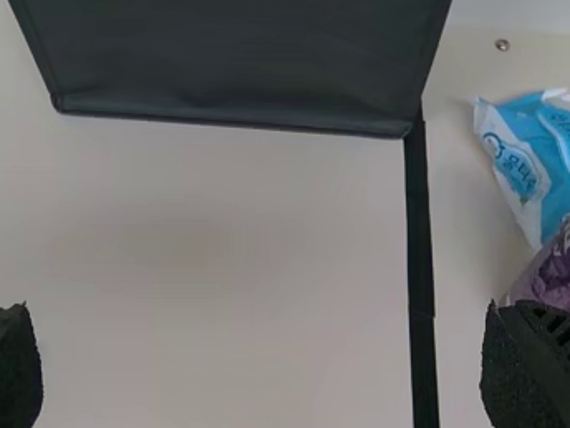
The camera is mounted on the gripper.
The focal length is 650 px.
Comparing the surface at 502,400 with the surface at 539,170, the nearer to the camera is the surface at 502,400.
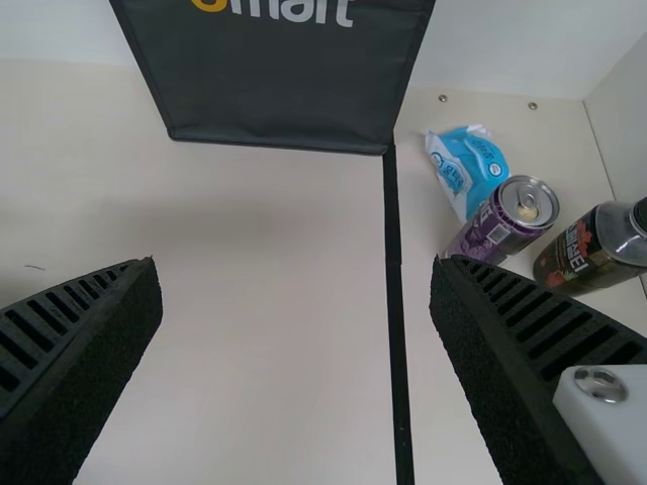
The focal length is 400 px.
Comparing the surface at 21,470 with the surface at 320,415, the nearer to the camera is the surface at 21,470.
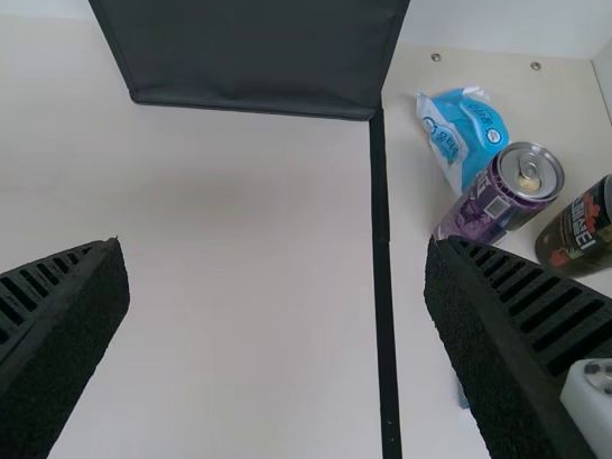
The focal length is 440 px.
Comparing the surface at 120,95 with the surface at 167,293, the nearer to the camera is the surface at 167,293.
